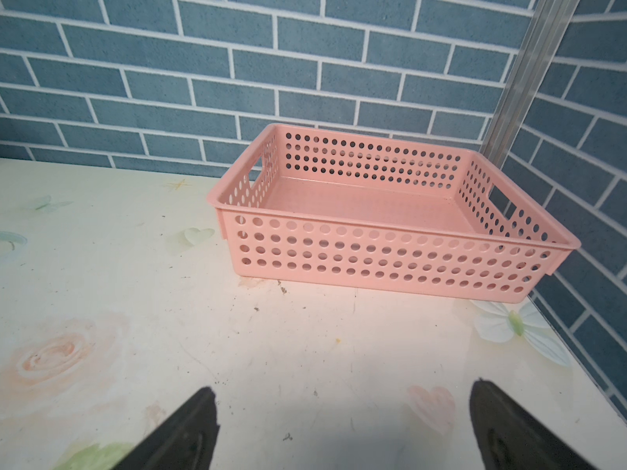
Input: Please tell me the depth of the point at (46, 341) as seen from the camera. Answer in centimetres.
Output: 22
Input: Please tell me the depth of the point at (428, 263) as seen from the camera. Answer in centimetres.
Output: 25
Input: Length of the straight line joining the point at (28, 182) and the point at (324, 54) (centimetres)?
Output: 44
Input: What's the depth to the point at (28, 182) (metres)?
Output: 0.41
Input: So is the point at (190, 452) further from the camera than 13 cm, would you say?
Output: No.
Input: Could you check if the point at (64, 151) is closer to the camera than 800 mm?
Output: Yes.
